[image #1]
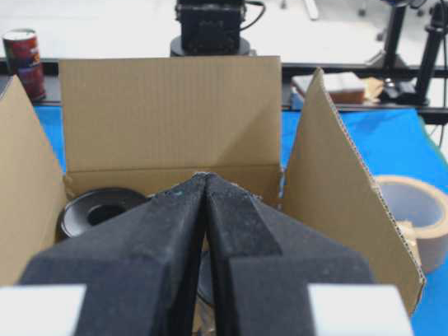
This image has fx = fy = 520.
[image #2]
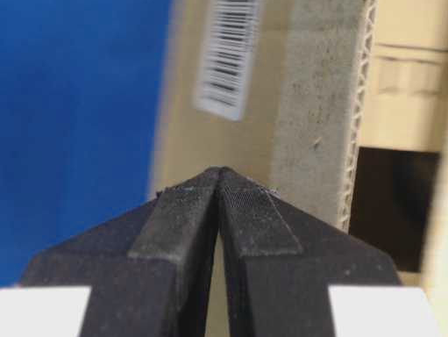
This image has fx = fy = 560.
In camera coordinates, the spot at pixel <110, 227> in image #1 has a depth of 9 centimetres.
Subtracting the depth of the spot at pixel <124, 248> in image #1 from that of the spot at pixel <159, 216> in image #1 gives 2 centimetres.
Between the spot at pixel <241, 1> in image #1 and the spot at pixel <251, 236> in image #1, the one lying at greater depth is the spot at pixel <241, 1> in image #1.
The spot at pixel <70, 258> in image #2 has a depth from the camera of 8 centimetres.
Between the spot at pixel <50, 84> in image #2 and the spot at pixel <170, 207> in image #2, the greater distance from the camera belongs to the spot at pixel <50, 84> in image #2.
